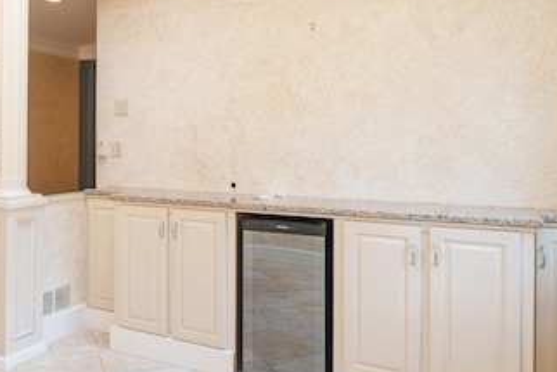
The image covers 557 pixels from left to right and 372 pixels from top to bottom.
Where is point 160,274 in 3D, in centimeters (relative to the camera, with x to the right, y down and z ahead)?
(-70, 51, 303)

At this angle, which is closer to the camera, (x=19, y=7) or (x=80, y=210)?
(x=19, y=7)

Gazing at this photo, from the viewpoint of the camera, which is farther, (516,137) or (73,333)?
(73,333)

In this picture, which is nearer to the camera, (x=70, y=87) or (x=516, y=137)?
(x=516, y=137)

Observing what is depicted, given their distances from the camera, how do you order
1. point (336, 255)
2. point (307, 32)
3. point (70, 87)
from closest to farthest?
1. point (336, 255)
2. point (307, 32)
3. point (70, 87)

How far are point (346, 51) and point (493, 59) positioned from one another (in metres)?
0.73

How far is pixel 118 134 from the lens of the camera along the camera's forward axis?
11.8 feet

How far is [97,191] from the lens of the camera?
3438 millimetres

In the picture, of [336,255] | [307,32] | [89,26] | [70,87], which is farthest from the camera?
[70,87]

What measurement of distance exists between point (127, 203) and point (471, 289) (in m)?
1.84

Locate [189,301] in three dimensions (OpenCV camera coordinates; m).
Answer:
(-0.52, 0.65, 2.97)

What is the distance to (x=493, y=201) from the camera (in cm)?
285

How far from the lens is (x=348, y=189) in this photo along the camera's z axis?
10.2 feet

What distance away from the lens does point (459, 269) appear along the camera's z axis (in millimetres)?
2480

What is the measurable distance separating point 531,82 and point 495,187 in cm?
54

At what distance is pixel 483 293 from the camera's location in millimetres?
2460

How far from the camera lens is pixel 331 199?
306 centimetres

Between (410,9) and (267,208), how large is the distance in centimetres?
132

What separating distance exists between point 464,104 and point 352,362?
1408 millimetres

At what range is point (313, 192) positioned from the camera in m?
3.18

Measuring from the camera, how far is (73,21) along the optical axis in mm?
4769

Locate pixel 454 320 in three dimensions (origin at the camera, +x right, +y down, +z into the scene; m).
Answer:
(0.73, 0.58, 2.51)

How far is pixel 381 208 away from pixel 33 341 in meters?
2.13
